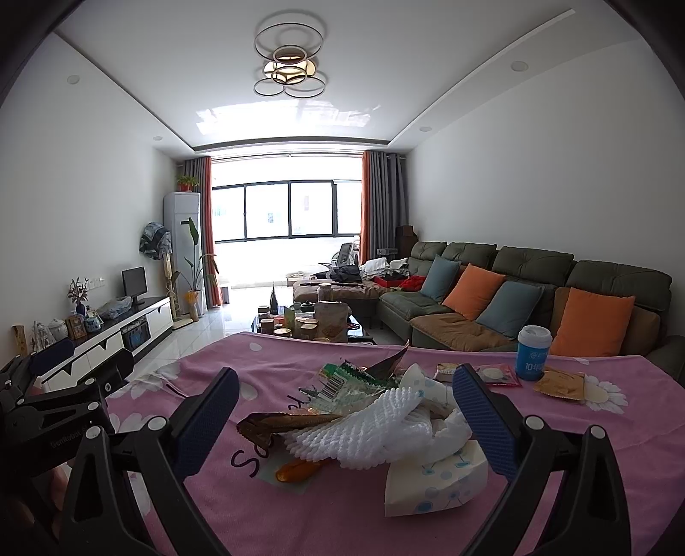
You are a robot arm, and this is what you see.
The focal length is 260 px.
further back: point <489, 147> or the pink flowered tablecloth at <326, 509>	point <489, 147>
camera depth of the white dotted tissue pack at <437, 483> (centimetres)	14.2
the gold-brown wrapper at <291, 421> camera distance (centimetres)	21.1
